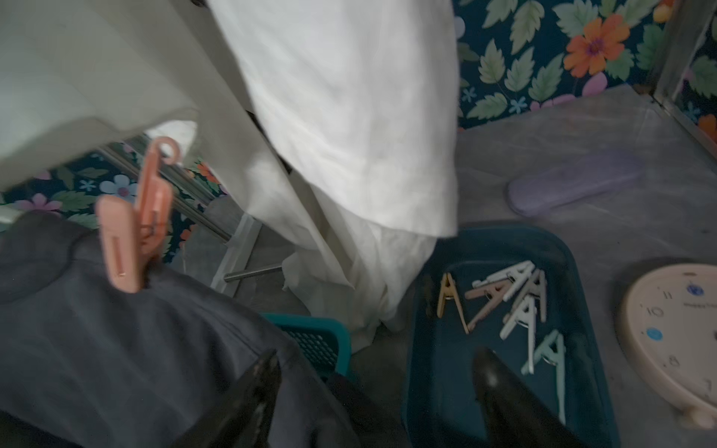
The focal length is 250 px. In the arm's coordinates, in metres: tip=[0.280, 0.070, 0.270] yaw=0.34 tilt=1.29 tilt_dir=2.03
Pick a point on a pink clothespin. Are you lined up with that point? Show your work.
Pink clothespin: at (131, 232)
Going straight down, the gripper lands at: (468, 447)
Error right in the image ~ -0.105 m
Error up in the image ~ 0.052 m
Image right, in the arm's axes = (cos(yaw), sin(yaw)) = (cos(0.34), sin(0.34)) = (0.943, 0.333)
Image up, in the arm's axes = (-sin(yaw), cos(yaw)) = (-0.333, 0.943)
Move = error right * image right + error up * image up = -0.105 * (0.943, 0.333) + 0.052 * (-0.333, 0.943) = (-0.116, 0.014) m
Target = tip + move = (0.280, 0.070) + (-0.116, 0.014) = (0.164, 0.084) m
Length of the move = sqrt((-0.116)**2 + 0.014**2) = 0.117 m
Lined up (within 0.02 m)? 0.117 >= 0.02, so no
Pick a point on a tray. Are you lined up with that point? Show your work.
Tray: at (437, 368)
Going straight down, the gripper lands at: (468, 447)
Error right in the image ~ -0.017 m
Error up in the image ~ 0.069 m
Image right, in the arm's axes = (cos(yaw), sin(yaw)) = (cos(0.34), sin(0.34)) = (0.943, 0.333)
Image up, in the arm's axes = (-sin(yaw), cos(yaw)) = (-0.333, 0.943)
Move = error right * image right + error up * image up = -0.017 * (0.943, 0.333) + 0.069 * (-0.333, 0.943) = (-0.039, 0.059) m
Target = tip + move = (0.280, 0.070) + (-0.039, 0.059) = (0.241, 0.129) m
Length of the move = sqrt((-0.039)**2 + 0.059**2) = 0.071 m
Lined up (within 0.02 m)? 0.071 >= 0.02, so no
